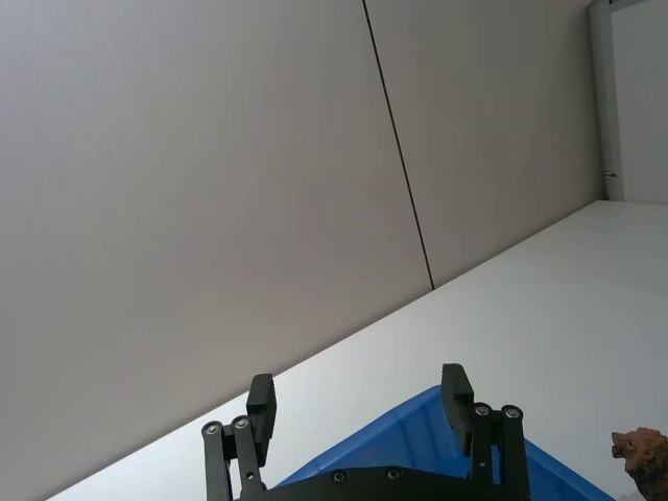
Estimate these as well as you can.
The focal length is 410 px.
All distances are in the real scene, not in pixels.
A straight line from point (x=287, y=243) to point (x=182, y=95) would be 21.5 cm long.
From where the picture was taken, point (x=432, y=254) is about 64.9 cm away.
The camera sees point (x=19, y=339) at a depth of 41.7 cm.
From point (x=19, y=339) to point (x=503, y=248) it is 69.0 cm.
